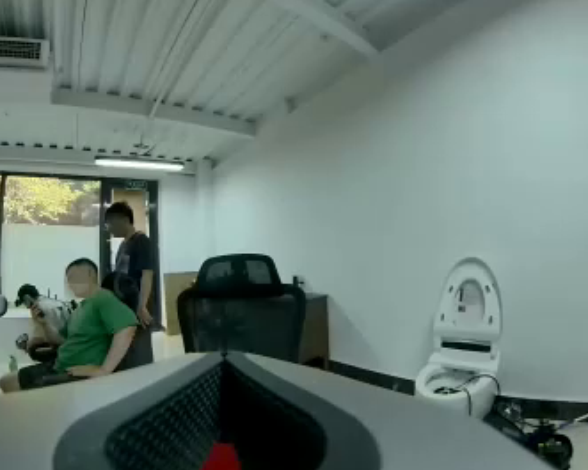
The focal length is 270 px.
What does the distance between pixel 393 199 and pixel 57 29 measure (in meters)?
2.741

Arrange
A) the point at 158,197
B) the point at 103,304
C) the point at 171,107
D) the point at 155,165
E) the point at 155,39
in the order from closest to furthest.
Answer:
1. the point at 103,304
2. the point at 155,39
3. the point at 171,107
4. the point at 155,165
5. the point at 158,197

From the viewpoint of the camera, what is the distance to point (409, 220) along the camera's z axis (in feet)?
6.083

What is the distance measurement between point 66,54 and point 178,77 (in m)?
1.012

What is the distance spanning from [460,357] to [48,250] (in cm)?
451.1

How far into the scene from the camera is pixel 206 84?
7.447ft

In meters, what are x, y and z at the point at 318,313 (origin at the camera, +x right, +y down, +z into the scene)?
(0.226, 0.675, 2.322)

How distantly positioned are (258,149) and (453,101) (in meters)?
2.174

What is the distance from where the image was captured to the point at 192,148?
3.591 meters

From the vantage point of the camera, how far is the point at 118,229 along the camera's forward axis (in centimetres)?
160.7

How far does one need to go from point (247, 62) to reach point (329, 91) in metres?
0.786

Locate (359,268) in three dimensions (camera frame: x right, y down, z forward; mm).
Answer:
(525, 267, 2165)

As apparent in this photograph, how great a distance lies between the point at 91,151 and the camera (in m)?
2.976

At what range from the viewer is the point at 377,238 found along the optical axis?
6.714 feet

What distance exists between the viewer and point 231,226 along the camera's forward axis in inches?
141.34

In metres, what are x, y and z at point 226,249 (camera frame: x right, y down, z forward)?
(-0.943, 0.205, 3.683)

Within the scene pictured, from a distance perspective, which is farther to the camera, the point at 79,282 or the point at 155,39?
the point at 155,39

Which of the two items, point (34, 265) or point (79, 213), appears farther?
point (79, 213)

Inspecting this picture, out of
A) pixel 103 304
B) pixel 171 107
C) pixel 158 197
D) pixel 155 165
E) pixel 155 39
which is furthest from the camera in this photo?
pixel 158 197

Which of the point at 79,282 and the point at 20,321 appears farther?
the point at 20,321

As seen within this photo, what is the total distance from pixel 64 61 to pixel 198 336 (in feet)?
7.894

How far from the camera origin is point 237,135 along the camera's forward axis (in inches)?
119.59

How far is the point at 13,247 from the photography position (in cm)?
238.5
